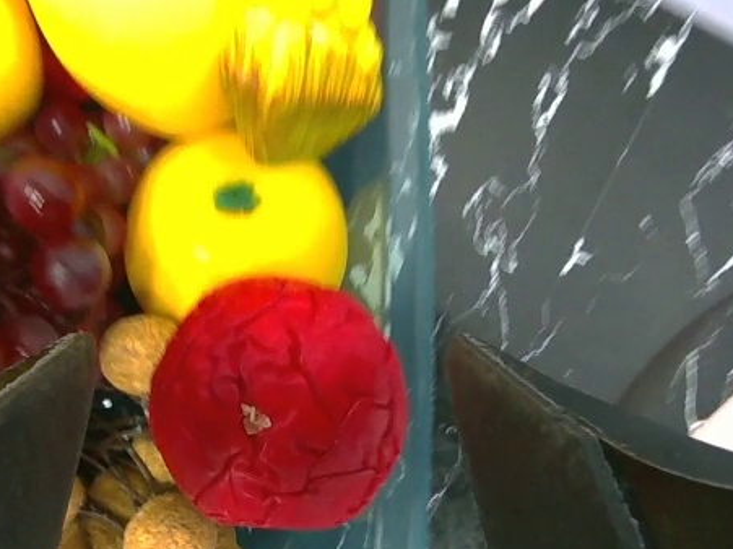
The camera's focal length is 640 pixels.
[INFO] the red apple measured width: 0.065 m.
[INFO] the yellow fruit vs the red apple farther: The yellow fruit.
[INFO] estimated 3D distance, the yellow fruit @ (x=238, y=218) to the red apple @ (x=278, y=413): 0.068 m.
